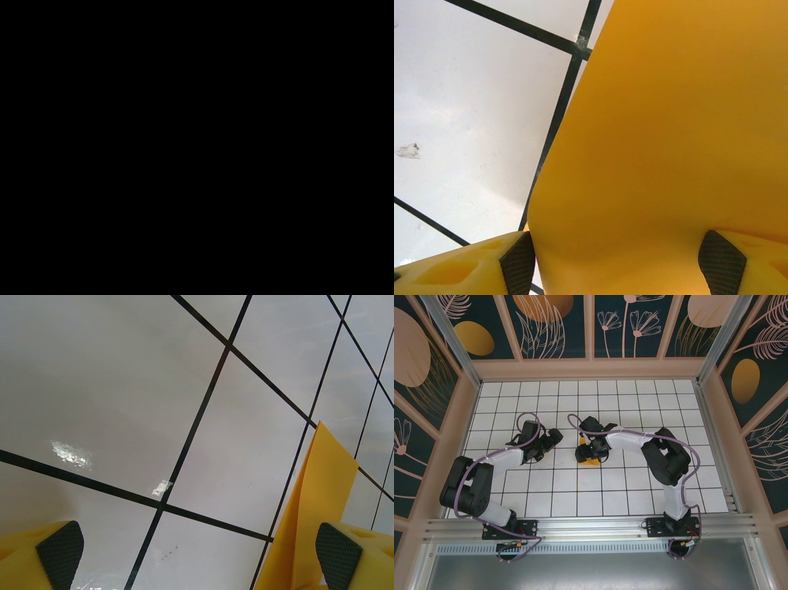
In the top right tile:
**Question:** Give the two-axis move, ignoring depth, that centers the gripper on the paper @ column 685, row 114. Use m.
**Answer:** right by 0.019 and up by 0.043

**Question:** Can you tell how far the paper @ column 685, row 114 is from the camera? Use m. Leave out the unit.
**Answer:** 0.083

